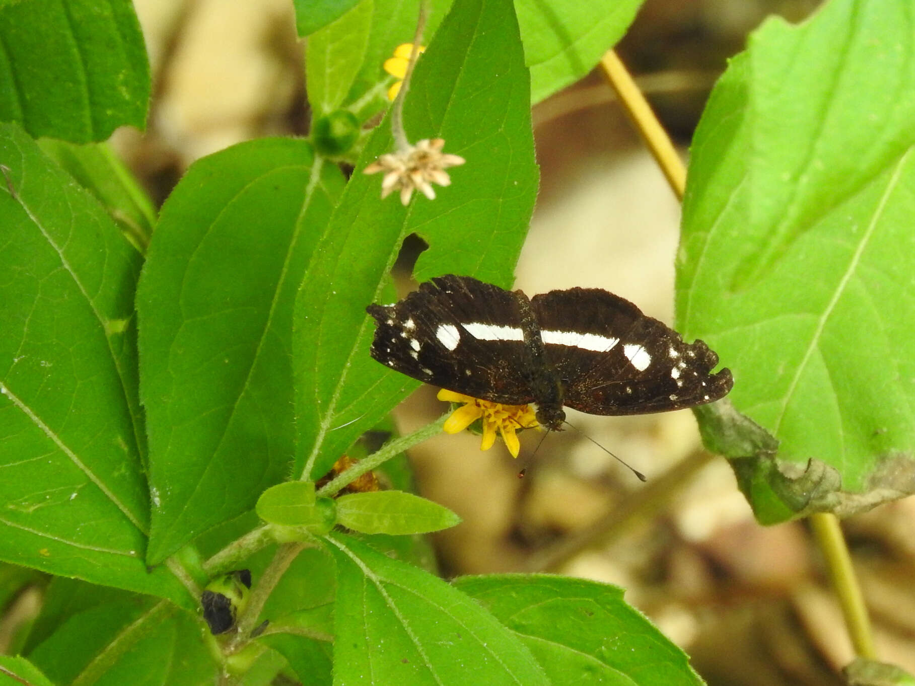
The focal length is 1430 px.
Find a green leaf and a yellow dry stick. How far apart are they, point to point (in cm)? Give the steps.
Green leaf: at (224, 330), depth ≈ 14.7 cm
Yellow dry stick: at (818, 520), depth ≈ 17.9 cm
Gap across the image ≈ 7.2 cm
Depth gap = 17.9 − 14.7 = 3.2 cm
Straight-line distance = √(gap across the image² + depth gap²) = √(7.2² + 3.2²) = 7.9 cm
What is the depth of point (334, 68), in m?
0.15
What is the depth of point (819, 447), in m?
0.15
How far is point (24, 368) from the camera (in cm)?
13.8
